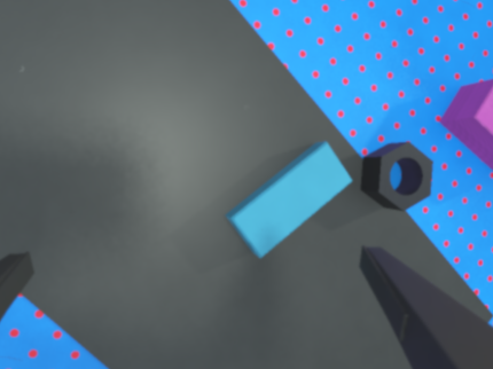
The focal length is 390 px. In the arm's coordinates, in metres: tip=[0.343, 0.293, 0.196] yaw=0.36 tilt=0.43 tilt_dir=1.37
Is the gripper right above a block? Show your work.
Block: pixel (289, 198)
Where the gripper would land: (166, 215)
Gap right in the image ≈ 0.071 m
Gap up in the image ≈ 0.009 m
Image right, in the arm's axes = (cos(yaw), sin(yaw)) = (cos(0.36), sin(0.36)) = (0.936, 0.352)
Image up, in the arm's axes = (-sin(yaw), cos(yaw)) = (-0.352, 0.936)
Move = gap right × image right + gap up × image up = 0.071 × (0.936, 0.352) + 0.009 × (-0.352, 0.936) = (0.063, 0.033) m
Goal = tip + move = (0.343, 0.293) + (0.063, 0.033) = (0.406, 0.326) m
Length of the move = √(0.063² + 0.033²) = 0.071 m
Lined up (within 0.02 m)? 0.071 ≥ 0.02, so no
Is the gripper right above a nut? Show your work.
Nut: pixel (409, 180)
Where the gripper would land: (166, 215)
Gap right in the image ≈ 0.161 m
Gap up in the image ≈ 0.017 m
Image right, in the arm's axes = (cos(yaw), sin(yaw)) = (cos(0.36), sin(0.36)) = (0.936, 0.352)
Image up, in the arm's axes = (-sin(yaw), cos(yaw)) = (-0.352, 0.936)
Move = gap right × image right + gap up × image up = 0.161 × (0.936, 0.352) + 0.017 × (-0.352, 0.936) = (0.145, 0.073) m
Goal = tip + move = (0.343, 0.293) + (0.145, 0.073) = (0.488, 0.366) m
Length of the move = √(0.145² + 0.073²) = 0.162 m
Lined up (within 0.02 m)? 0.162 ≥ 0.02, so no
